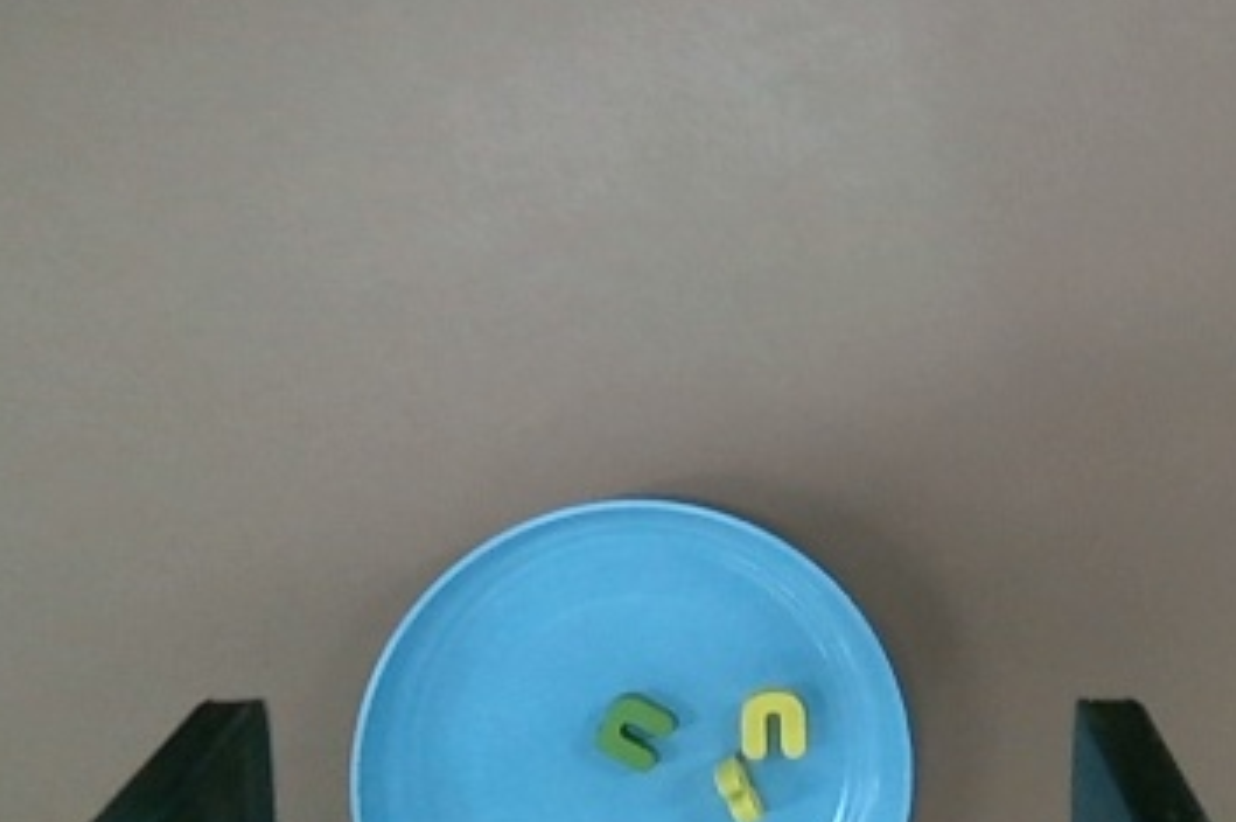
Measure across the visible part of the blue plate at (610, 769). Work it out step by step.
Actual size ≈ 19.8 cm
Edge pixels: (355, 769), (912, 769)
Size in pixels = 912 - 355 = 557 px
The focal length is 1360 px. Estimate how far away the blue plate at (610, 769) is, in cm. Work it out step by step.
Depth = focal length · actual size / size in pixels = 1360 · 19.8 / 557 = 48.3 cm
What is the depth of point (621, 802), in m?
0.493
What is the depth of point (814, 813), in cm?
49.3
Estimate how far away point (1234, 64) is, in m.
0.519
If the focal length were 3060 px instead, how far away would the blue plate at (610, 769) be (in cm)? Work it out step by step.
Depth = focal length · actual size / size in pixels = 3060 · 19.8 / 557 = 108.8 cm
